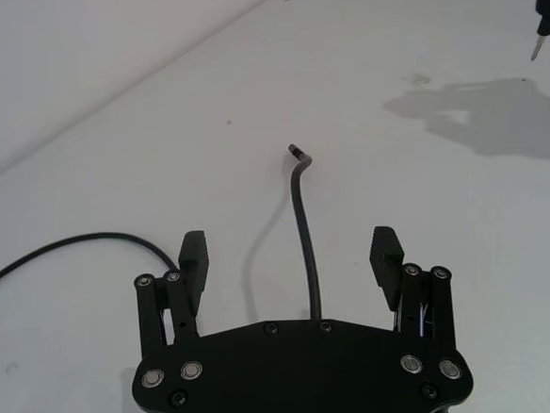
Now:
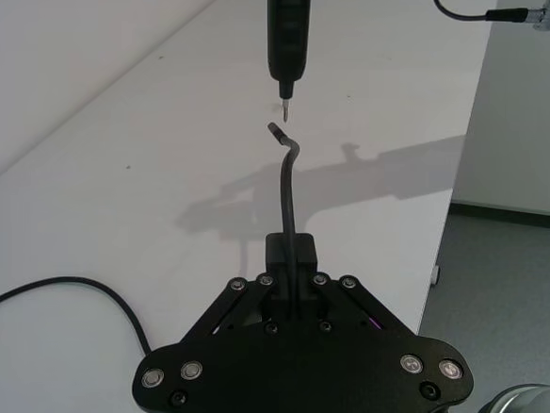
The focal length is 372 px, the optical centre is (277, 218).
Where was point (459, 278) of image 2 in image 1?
out of view
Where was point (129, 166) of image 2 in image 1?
[233, 125]
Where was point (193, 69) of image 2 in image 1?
[322, 16]
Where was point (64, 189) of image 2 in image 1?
[163, 142]
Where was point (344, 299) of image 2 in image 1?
on the gripper
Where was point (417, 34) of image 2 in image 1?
out of view
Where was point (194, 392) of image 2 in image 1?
on the gripper
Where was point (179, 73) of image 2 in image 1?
[305, 20]
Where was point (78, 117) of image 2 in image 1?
[190, 62]
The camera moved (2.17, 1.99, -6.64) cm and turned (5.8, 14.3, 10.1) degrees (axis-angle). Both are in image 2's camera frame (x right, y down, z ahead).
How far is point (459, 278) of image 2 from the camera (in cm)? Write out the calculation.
Same point in image 1: out of view, so can't triangulate
Estimated depth: about 108.0 cm
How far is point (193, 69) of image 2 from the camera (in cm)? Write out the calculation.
Same point in image 1: (322, 16)
Lens distortion: small
Corrected for the turn = (322, 16) rotated by (-5.8, -14.3, -10.1) degrees = (197, 64)
Parallax in y = 64 - 69 = -5 px, too small to triangulate
Estimated depth: about 55.2 cm
